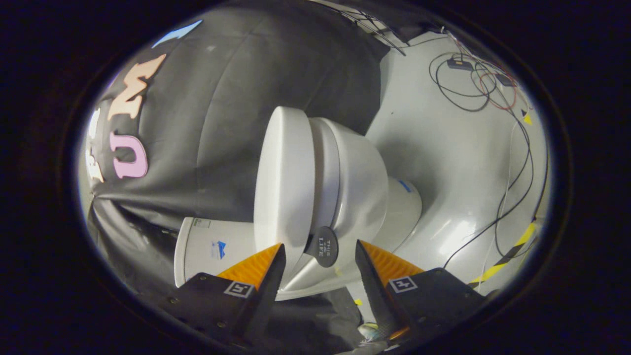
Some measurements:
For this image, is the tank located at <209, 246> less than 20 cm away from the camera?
no
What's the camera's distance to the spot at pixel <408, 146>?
about 48.4 cm
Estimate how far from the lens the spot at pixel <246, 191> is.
about 75.7 cm
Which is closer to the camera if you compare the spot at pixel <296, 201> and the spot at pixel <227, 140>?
the spot at pixel <296, 201>
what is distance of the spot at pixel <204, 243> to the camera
about 38.9 cm
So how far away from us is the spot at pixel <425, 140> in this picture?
about 42.3 cm
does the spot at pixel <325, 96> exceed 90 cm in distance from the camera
no
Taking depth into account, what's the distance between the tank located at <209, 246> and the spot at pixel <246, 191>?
about 41.3 cm
